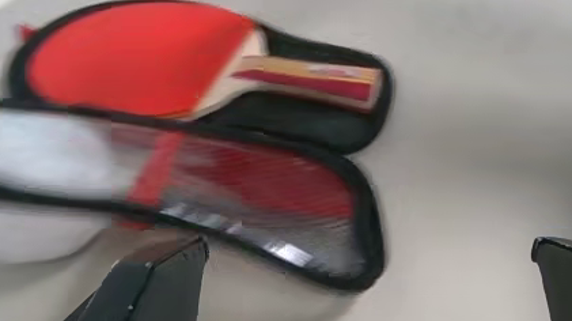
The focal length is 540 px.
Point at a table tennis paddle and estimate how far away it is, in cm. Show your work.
Pixel: (207, 42)
Endpoints: (35, 47), (381, 77)
Span in the image = √((381 − 35)² + (77 − 47)²) = 347 px
Physical span ≈ 25.6 cm
Distance = focal length × physical span / span in the image = 540 × 25.6 / 347 = 39.8 cm
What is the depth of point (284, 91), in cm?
35.6
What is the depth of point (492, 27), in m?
0.409
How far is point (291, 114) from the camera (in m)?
0.340
